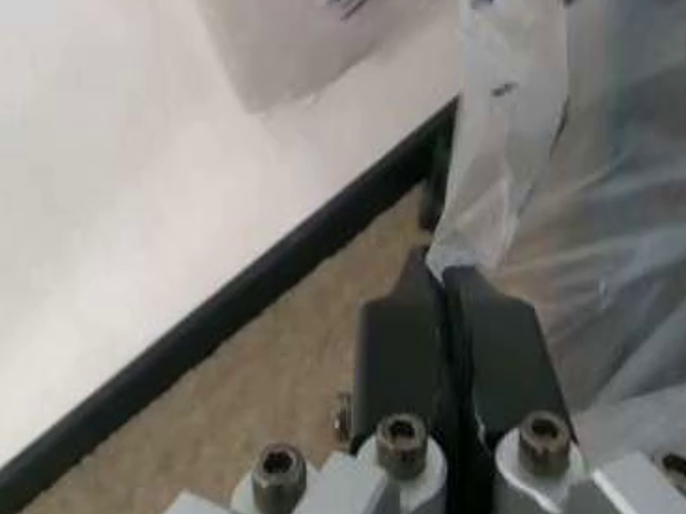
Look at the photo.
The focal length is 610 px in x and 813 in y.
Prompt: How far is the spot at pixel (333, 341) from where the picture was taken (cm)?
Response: 57.8 cm

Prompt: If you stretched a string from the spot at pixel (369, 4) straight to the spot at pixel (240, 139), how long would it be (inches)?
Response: 5.6 in

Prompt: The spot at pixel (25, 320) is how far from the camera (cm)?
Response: 48.4 cm

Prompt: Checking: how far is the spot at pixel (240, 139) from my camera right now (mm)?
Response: 486 mm

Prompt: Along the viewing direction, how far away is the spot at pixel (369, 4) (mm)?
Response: 396 mm

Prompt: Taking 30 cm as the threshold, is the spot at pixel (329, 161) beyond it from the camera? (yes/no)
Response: yes

